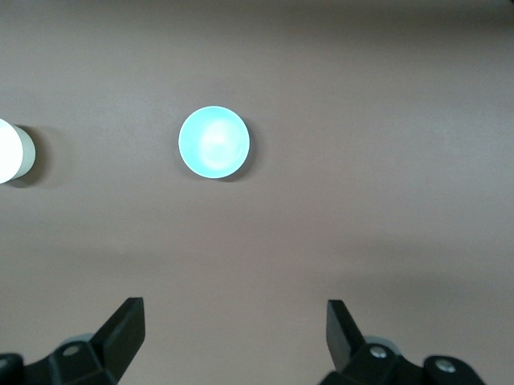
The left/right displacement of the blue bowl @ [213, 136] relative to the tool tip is 6.7 centimeters to the left.
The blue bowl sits 55.8 centimeters from the camera.
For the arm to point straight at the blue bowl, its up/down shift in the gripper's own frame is 11.5 centimeters up.
